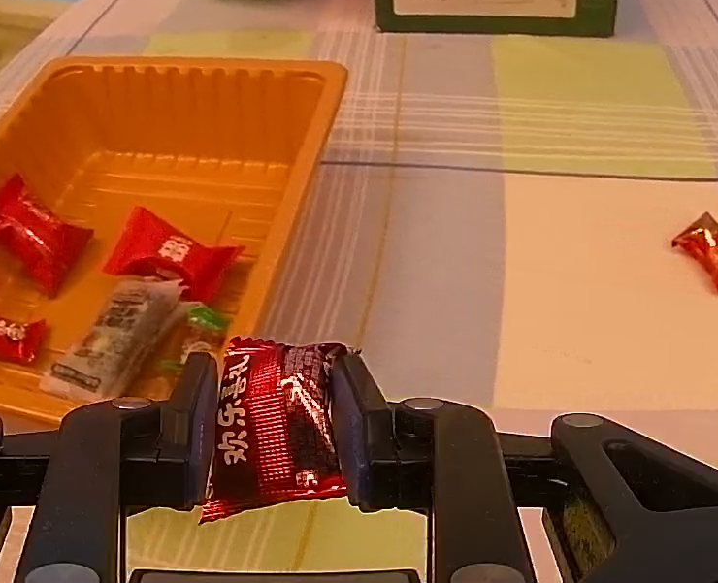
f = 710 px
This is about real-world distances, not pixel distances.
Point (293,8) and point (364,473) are 597 millimetres apart.
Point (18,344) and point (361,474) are 317 millimetres apart.
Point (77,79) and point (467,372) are 325 millimetres apart.
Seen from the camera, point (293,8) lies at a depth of 624 millimetres.
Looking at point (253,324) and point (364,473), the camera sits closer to point (364,473).
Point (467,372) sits 357 millimetres from the camera.
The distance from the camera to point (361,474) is 101 millimetres.
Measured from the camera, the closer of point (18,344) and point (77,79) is point (18,344).
